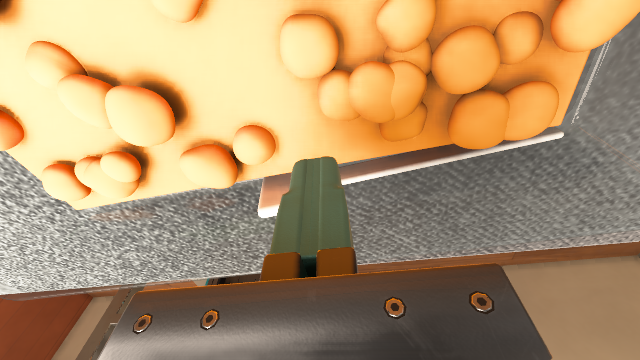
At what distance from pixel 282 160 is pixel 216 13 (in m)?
0.088

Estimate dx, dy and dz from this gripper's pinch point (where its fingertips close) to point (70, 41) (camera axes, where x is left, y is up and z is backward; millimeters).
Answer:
(126, 74, -1)

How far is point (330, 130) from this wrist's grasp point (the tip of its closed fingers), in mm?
47

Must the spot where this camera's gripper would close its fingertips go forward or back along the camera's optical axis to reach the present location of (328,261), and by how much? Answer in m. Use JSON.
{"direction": "back", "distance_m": 0.056}

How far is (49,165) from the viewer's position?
0.586 feet

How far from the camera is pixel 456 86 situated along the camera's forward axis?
129 mm

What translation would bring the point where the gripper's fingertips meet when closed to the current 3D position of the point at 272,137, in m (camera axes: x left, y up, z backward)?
(0.030, 0.030, -0.032)

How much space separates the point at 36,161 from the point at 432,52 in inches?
10.32

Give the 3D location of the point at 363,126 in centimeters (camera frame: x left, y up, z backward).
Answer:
(-2.6, 3.3, -16.0)

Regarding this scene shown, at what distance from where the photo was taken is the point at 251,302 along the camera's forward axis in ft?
0.211

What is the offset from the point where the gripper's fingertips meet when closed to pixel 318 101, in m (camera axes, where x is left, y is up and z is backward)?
(0.002, 0.046, -0.011)

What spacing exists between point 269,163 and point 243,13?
3.44 inches

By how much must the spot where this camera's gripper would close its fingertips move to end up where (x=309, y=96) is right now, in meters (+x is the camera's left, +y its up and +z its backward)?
(0.007, 0.051, -0.018)

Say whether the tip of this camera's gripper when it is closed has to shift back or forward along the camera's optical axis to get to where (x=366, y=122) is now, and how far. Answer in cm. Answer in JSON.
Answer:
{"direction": "forward", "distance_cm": 2.7}

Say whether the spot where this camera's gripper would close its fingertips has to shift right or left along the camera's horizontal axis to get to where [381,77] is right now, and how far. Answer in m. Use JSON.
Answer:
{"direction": "right", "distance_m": 0.028}

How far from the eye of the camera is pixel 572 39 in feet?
0.369

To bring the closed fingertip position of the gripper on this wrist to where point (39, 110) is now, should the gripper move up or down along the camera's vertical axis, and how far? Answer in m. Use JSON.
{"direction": "up", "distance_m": 0.045}

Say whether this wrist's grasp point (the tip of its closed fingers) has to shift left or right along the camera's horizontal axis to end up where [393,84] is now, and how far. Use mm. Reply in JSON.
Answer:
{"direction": "right", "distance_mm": 35}

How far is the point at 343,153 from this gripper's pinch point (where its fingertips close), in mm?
49

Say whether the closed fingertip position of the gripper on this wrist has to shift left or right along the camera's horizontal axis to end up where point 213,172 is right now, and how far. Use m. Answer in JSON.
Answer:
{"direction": "left", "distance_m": 0.067}
